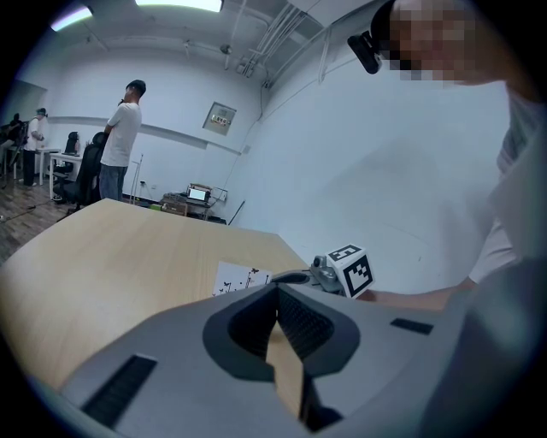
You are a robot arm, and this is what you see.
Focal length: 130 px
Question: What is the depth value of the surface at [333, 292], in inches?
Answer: It's roughly 6.7 inches from the lens.

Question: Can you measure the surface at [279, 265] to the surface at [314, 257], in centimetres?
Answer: The distance is about 19.3 centimetres.

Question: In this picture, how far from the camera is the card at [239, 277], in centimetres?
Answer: The depth is 19.8 centimetres.

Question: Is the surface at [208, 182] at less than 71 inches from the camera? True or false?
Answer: False.

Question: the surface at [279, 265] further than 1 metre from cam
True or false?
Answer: False.

